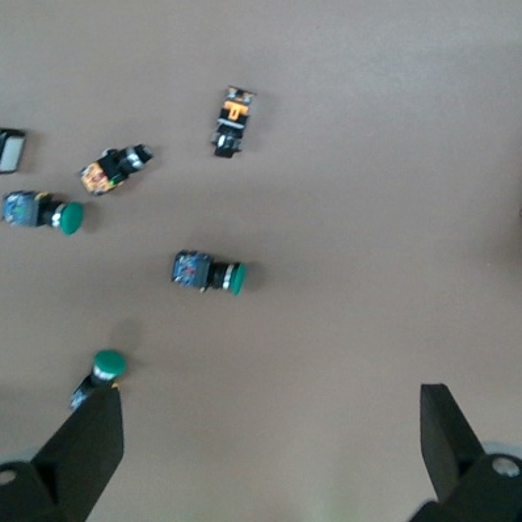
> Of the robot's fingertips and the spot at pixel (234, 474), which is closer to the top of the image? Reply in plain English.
The robot's fingertips are closer to the top edge than the spot at pixel (234, 474).
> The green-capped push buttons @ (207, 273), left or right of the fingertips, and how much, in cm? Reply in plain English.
The sideways correction needed to align the end effector with the green-capped push buttons @ (207, 273) is 9.4 cm to the left.
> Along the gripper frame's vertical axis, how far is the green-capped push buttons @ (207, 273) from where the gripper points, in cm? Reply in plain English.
The up/down offset of the green-capped push buttons @ (207, 273) from the tool axis, in the tool frame, is 5.9 cm down.
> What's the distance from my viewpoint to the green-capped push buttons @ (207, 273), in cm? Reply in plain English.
Measured from the camera, the green-capped push buttons @ (207, 273) are 57.1 cm away.
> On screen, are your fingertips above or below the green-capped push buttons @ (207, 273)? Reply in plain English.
In the photo, the fingertips are below the green-capped push buttons @ (207, 273).
